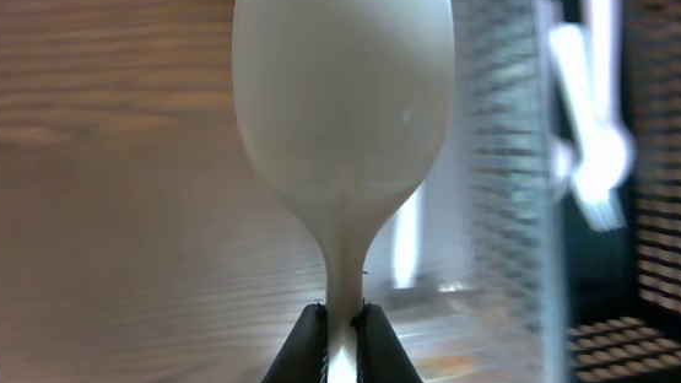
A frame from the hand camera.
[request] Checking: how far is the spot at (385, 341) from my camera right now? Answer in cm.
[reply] 7.3 cm
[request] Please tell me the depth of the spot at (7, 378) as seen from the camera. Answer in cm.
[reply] 28.9 cm
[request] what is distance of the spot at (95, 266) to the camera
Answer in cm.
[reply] 28.7 cm
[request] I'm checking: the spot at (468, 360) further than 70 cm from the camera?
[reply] no
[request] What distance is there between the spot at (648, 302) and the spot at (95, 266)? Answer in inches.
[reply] 16.6 in
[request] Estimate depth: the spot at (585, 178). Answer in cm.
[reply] 31.1 cm
